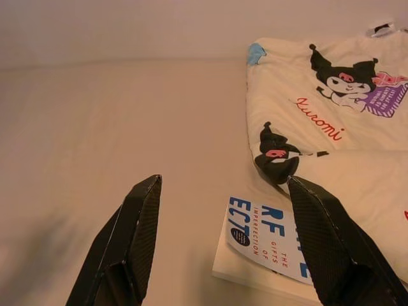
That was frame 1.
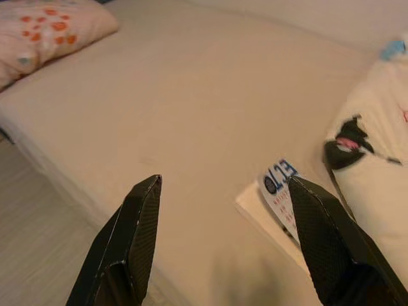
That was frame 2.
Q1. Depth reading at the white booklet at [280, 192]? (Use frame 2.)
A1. about 43 cm

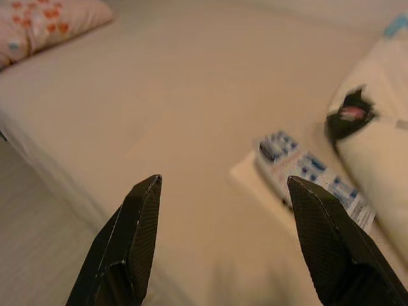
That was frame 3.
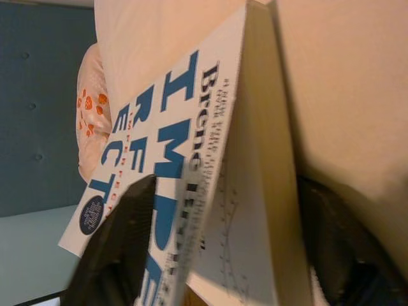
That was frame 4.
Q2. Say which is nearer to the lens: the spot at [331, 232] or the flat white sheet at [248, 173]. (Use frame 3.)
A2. the spot at [331, 232]

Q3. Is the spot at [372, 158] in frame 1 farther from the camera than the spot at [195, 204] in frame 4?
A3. yes

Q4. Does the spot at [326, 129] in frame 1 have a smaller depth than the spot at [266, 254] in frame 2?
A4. no

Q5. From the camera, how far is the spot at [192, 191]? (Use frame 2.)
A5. about 47 cm

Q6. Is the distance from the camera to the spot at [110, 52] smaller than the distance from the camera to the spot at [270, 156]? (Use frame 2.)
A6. no

